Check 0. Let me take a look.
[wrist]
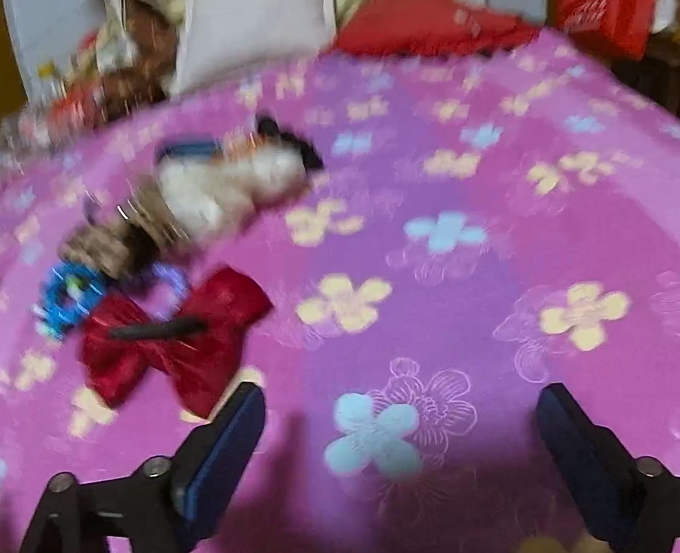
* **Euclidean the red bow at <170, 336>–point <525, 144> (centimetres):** 28.9
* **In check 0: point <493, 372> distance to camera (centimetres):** 14.0
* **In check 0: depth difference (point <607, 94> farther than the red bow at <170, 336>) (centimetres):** 19.6
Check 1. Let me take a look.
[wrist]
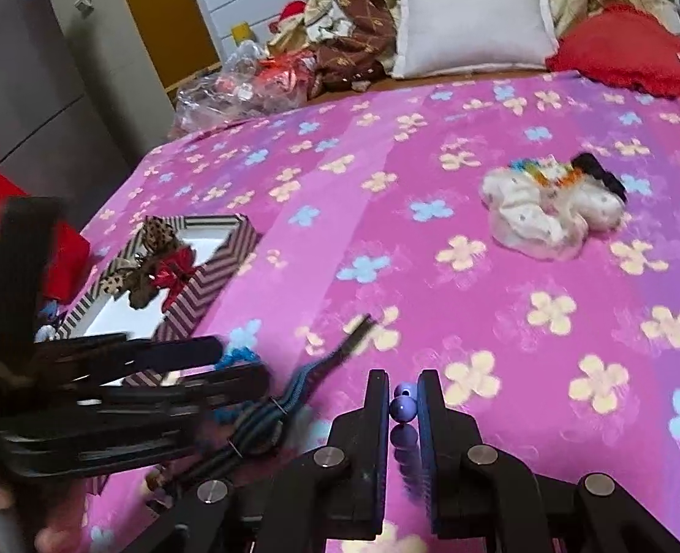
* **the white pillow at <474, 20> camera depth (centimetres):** 70.5
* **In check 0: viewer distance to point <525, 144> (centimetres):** 27.1
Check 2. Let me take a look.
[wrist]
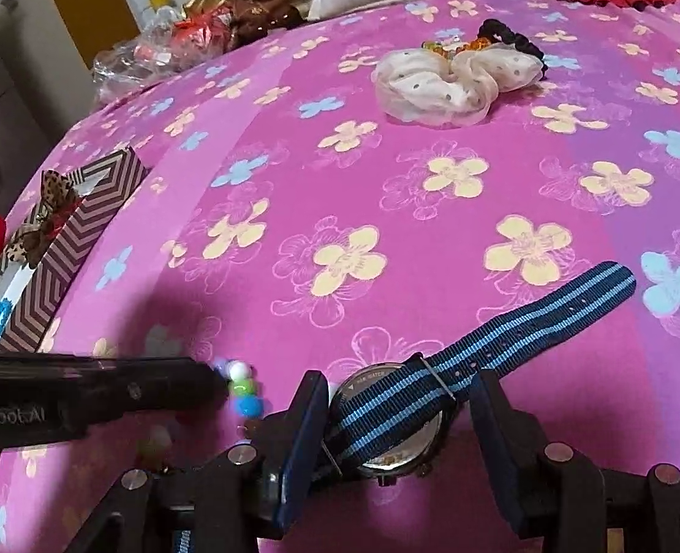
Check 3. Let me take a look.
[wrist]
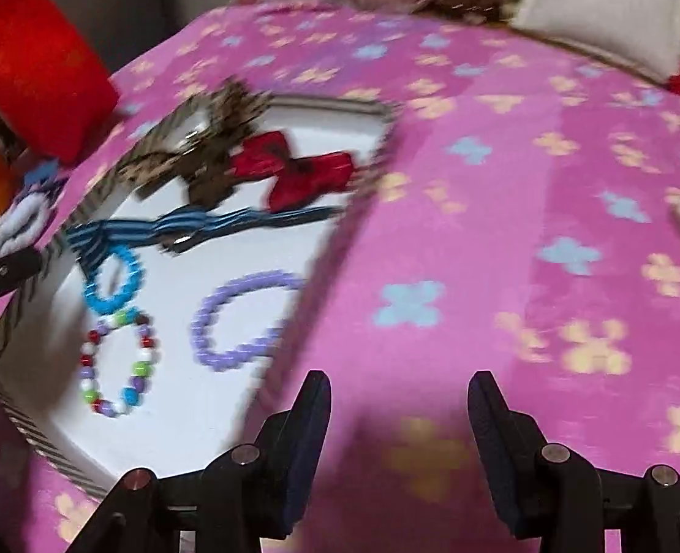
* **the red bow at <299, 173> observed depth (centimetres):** 27.1
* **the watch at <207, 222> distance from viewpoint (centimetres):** 26.0
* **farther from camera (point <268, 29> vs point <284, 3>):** point <284, 3>
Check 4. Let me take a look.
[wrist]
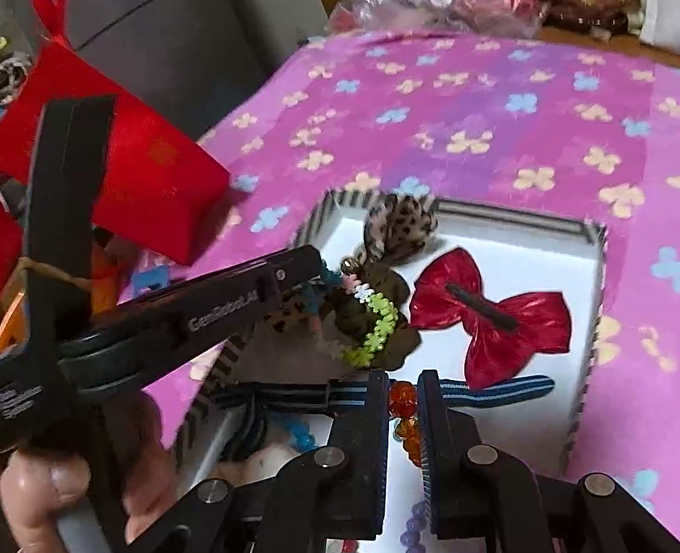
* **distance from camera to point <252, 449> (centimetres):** 23.2
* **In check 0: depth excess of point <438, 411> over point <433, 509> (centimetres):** 2.6
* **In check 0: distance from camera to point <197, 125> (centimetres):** 44.0
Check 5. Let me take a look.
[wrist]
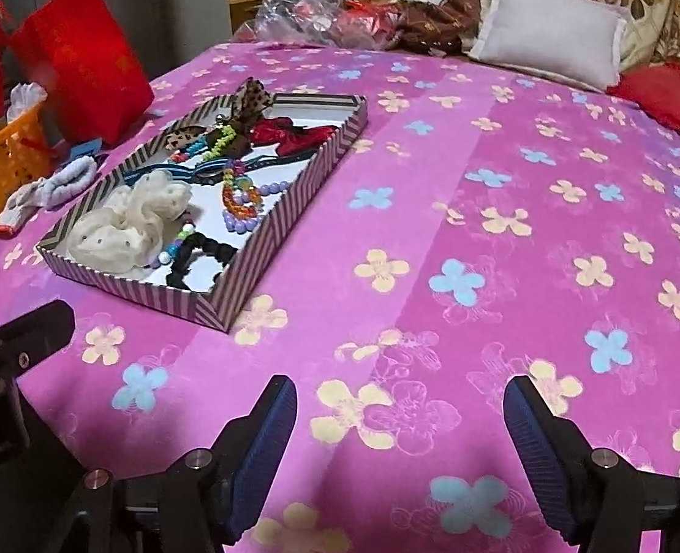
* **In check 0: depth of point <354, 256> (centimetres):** 20.6
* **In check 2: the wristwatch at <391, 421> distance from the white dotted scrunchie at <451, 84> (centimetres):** 21.8
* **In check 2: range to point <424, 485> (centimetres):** 10.6
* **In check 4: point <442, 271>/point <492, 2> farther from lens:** point <492, 2>
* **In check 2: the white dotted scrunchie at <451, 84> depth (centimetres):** 22.5
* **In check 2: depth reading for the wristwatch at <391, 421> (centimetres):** 10.9
